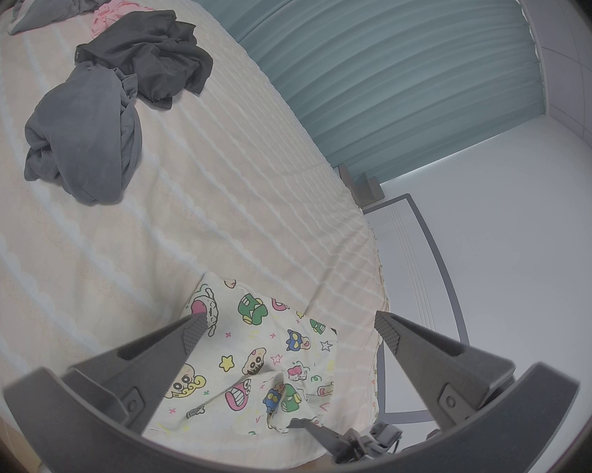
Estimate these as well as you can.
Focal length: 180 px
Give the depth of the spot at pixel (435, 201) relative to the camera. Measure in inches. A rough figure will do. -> 45
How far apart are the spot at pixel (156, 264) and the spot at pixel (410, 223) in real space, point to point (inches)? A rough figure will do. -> 56
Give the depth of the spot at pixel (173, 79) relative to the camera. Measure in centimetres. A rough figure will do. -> 21
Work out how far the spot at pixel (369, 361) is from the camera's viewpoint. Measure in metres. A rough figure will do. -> 0.59
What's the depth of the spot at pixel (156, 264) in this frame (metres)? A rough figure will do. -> 0.19
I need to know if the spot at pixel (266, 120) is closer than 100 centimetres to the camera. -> yes
